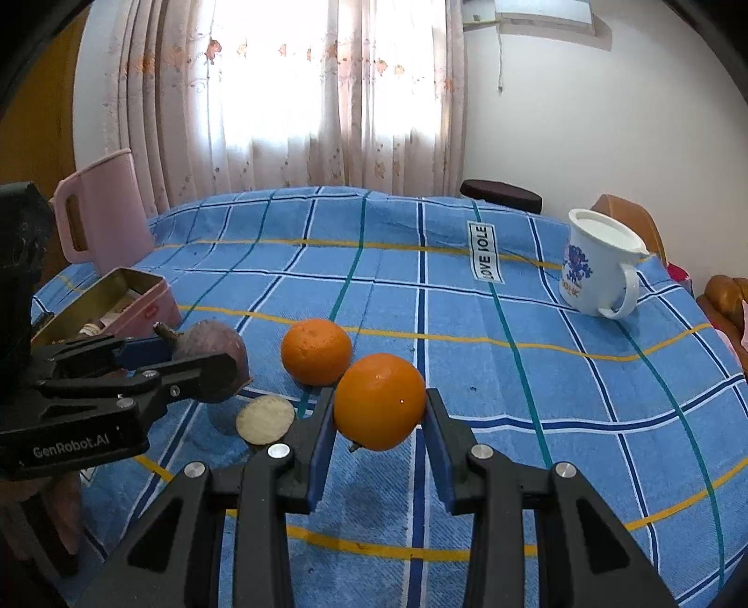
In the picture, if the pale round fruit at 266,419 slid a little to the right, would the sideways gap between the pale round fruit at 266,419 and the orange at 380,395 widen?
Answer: No.
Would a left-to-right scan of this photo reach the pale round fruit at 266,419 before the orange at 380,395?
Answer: Yes.
